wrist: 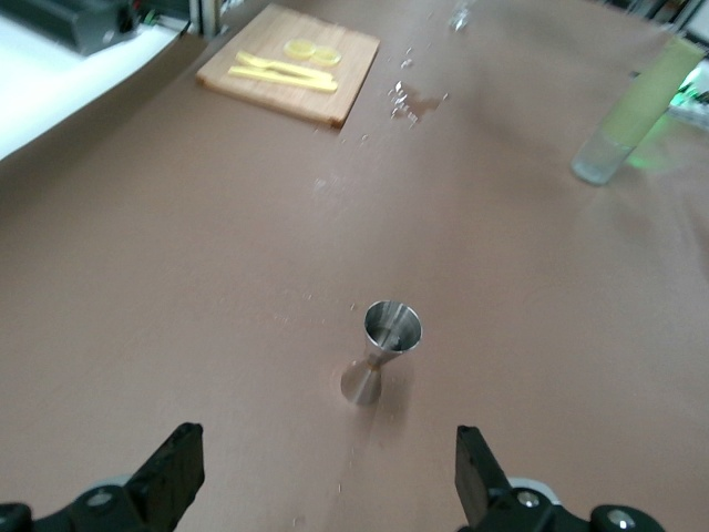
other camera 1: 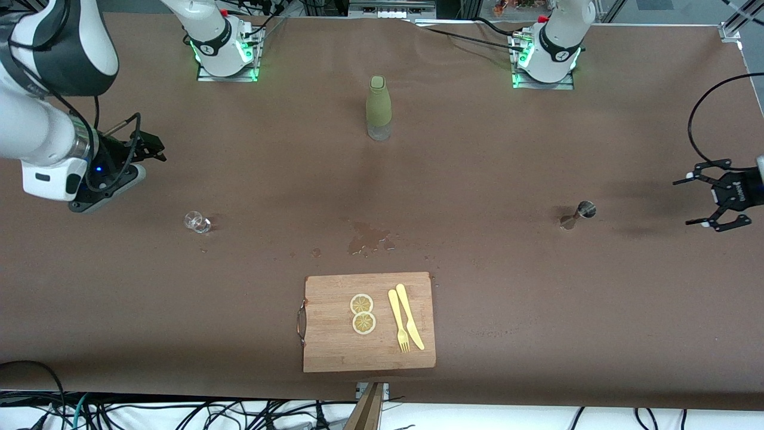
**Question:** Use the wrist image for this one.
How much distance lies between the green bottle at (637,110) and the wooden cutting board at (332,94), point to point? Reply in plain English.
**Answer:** 472 mm or so.

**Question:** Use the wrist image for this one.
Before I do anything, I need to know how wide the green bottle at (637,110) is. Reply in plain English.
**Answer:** 61 mm or so.

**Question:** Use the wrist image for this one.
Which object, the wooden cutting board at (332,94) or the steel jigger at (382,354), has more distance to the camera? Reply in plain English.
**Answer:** The wooden cutting board, I'd say.

